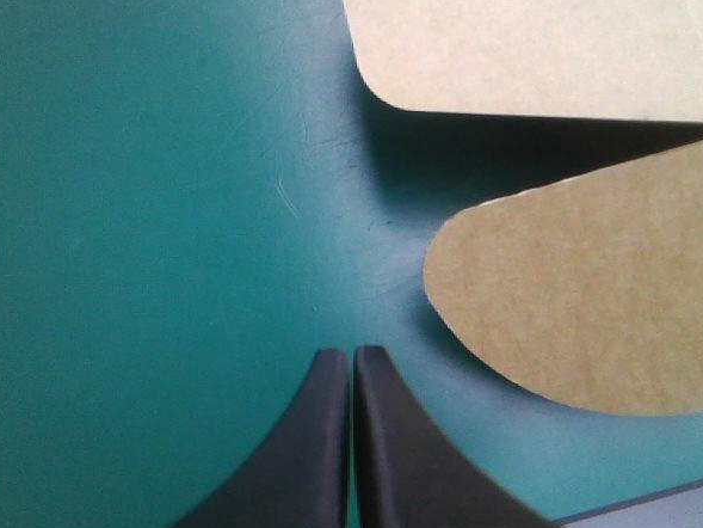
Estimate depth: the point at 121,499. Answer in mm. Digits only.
223
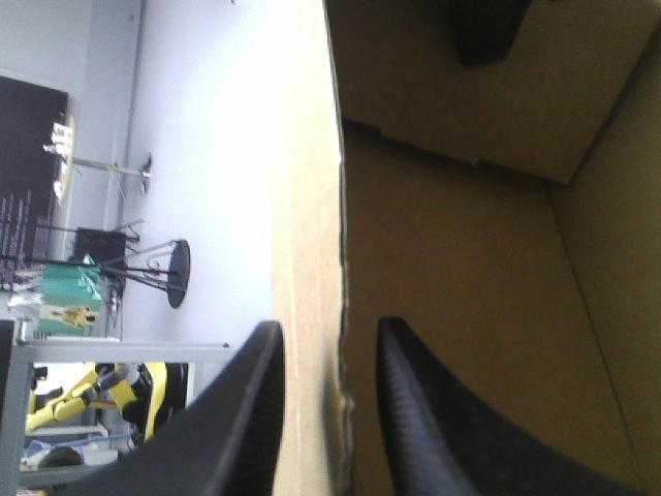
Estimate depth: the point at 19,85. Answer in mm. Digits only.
5103
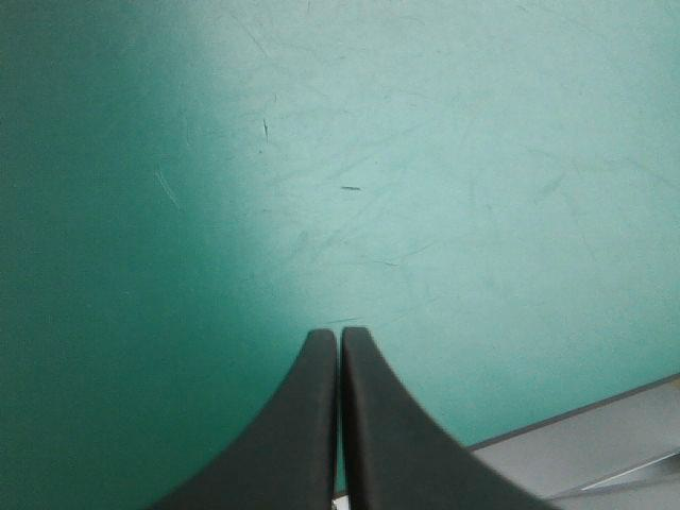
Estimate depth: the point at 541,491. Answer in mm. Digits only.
227
